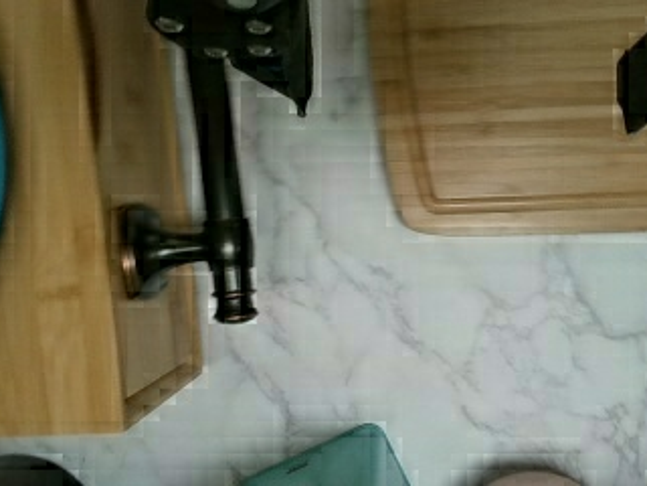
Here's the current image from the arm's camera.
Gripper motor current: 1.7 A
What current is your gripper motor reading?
1.7 A
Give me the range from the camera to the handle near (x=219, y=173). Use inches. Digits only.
13.0
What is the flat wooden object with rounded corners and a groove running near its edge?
It looks like a wooden cutting board.
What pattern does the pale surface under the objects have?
Grey marble-like veins
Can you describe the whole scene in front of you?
I'm looking down at a pale, veined surface with a wooden box-like object on the left that has a dark metal handle on its side. A grooved wooden board lies at the upper right, and part of a teal object shows at the bottom. Other rounded things are only partly visible at the edges.
